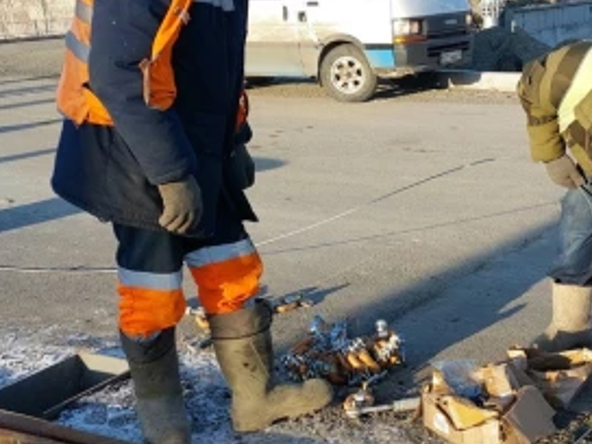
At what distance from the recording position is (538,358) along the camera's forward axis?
3.83m

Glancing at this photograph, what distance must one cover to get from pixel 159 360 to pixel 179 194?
2.24ft

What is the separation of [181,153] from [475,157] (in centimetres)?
601

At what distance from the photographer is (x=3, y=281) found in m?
6.04

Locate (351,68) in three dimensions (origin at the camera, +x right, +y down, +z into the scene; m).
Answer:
(0.71, -1.96, 12.54)

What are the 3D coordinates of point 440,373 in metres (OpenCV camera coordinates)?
(0.55, 0.57, 3.68)

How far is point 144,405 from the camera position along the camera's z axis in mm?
3622

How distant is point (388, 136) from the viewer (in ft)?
33.8

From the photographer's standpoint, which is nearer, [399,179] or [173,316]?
[173,316]

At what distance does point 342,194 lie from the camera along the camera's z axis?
7.79 meters

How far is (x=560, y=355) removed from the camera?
3.84 meters

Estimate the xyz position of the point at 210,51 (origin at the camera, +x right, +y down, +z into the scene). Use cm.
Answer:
(-28, -58, 337)

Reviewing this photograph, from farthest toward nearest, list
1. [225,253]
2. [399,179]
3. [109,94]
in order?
[399,179], [225,253], [109,94]

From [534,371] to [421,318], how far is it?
1065mm

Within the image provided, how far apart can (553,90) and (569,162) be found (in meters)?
0.34

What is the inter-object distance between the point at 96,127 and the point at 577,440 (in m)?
1.95

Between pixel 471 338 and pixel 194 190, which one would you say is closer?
pixel 194 190

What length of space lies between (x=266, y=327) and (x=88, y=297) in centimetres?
213

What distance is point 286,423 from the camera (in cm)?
381

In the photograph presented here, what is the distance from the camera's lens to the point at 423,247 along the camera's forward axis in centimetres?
601

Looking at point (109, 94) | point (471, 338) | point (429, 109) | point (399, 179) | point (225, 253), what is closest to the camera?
point (109, 94)

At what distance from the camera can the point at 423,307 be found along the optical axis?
16.2ft

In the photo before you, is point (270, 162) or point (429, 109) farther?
point (429, 109)
